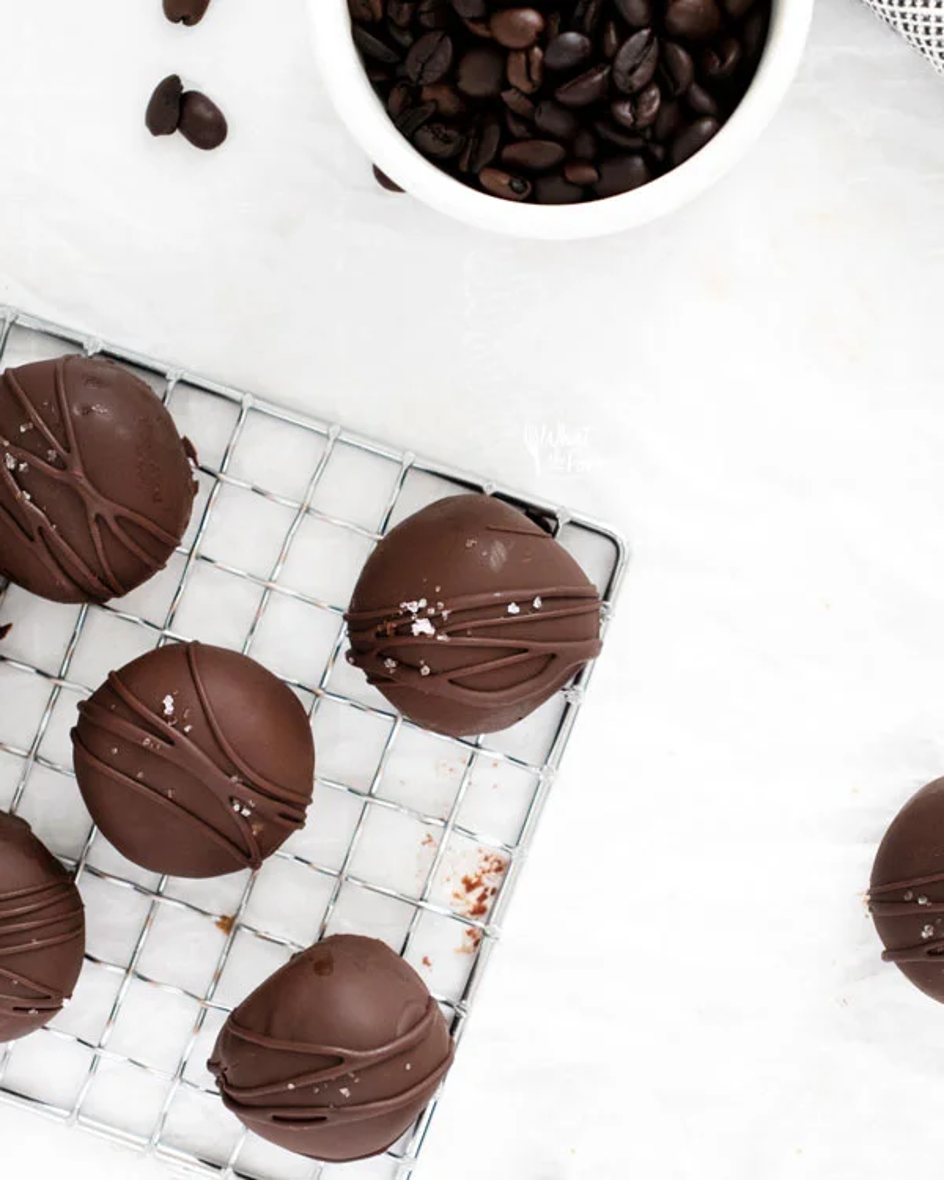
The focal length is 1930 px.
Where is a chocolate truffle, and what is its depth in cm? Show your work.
Location: (472, 615)
Endpoints: (350, 631), (598, 600)
Size in pixels = √((598 − 350)² + (631 − 600)²) = 250 px
True size ≈ 4.1 cm
Depth = focal length × true size / size in pixels = 1930 × 4.1 / 250 = 31.7 cm
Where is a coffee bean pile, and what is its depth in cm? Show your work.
Location: (186, 115)
Endpoints: (151, 95), (225, 137)
Size in pixels = √((225 − 151)² + (137 − 95)²) = 85 px
True size ≈ 1.5 cm
Depth = focal length × true size / size in pixels = 1930 × 1.5 / 85 = 34.1 cm
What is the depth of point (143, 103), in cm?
35.0
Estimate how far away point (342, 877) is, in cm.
34.8
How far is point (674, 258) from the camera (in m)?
0.354
